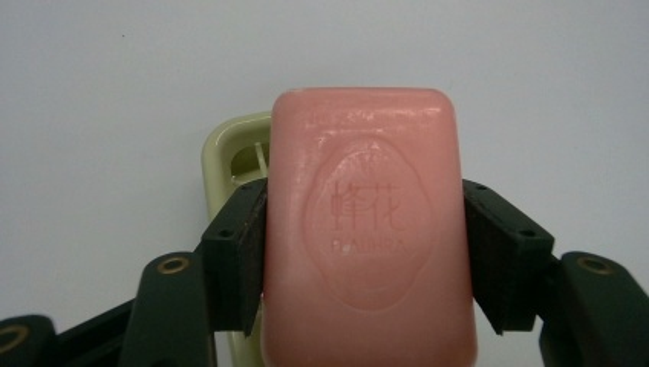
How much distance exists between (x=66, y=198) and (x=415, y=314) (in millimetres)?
173

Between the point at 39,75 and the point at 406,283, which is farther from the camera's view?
the point at 39,75

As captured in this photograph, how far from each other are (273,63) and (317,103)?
13.6 centimetres

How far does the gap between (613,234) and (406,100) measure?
15.8 centimetres

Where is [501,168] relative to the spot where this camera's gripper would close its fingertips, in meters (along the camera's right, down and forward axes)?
(0.087, -0.014, 0.069)

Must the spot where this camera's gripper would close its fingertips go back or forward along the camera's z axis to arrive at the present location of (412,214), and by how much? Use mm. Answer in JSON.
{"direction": "back", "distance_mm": 33}

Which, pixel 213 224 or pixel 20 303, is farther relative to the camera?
pixel 20 303

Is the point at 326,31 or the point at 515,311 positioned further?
the point at 326,31

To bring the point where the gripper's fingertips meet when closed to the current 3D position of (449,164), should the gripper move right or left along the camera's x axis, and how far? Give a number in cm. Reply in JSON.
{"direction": "right", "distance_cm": 2.1}

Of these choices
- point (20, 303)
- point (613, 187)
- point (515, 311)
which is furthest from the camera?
point (613, 187)

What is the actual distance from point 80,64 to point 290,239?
20.2cm

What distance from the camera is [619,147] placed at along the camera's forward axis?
0.19m

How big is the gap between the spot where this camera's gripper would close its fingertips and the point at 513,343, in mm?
100

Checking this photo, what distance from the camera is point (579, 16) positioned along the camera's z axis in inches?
9.51

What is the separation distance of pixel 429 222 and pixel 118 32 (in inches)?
9.10

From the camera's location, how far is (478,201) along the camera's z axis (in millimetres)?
83

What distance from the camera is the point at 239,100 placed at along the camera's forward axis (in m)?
0.19

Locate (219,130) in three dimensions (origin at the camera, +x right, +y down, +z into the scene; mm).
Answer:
(-46, -23, 147)

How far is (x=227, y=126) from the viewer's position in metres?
0.15

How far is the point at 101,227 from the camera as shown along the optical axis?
0.16m

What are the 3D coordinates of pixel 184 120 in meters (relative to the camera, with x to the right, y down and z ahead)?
(-0.078, -0.035, 0.185)

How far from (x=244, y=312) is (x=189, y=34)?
0.660ft

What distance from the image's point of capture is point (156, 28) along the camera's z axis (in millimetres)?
215

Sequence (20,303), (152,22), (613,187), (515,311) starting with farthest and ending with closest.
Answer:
(152,22) → (613,187) → (20,303) → (515,311)

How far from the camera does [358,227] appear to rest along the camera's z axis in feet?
0.26

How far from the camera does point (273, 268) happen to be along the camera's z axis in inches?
3.11

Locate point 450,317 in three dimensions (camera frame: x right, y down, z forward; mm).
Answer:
(29, 31, 75)
